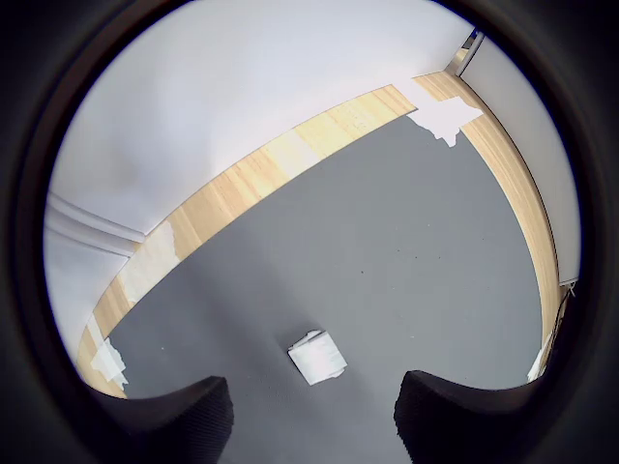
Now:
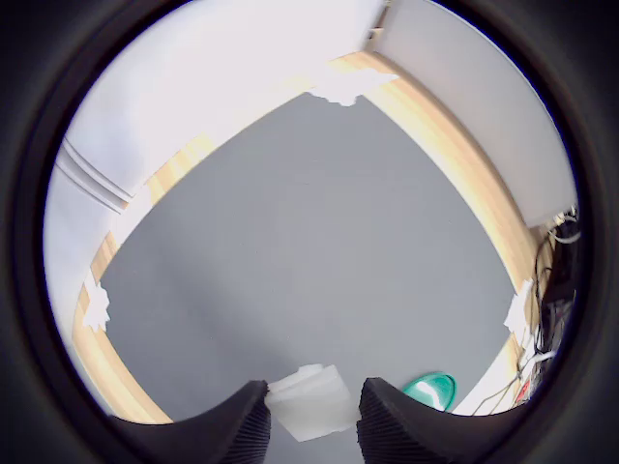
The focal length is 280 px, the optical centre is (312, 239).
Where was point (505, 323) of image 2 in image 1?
[528, 374]
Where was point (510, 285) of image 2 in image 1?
[539, 341]
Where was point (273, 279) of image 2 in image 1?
[363, 374]
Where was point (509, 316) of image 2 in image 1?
[532, 368]
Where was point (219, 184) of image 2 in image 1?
[293, 242]
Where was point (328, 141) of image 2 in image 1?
[436, 195]
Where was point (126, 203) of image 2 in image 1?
[137, 244]
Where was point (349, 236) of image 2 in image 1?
[449, 319]
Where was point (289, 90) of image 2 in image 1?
[382, 108]
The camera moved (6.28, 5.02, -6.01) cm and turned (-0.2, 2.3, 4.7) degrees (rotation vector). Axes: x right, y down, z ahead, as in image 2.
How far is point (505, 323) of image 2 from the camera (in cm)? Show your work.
Match in image 1: (528, 374)
Lens distortion: too large to triangulate
Depth by eye: about 22.1 cm
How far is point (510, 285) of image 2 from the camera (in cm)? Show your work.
Match in image 1: (539, 341)
Lens distortion: too large to triangulate
Depth by eye: about 23.1 cm
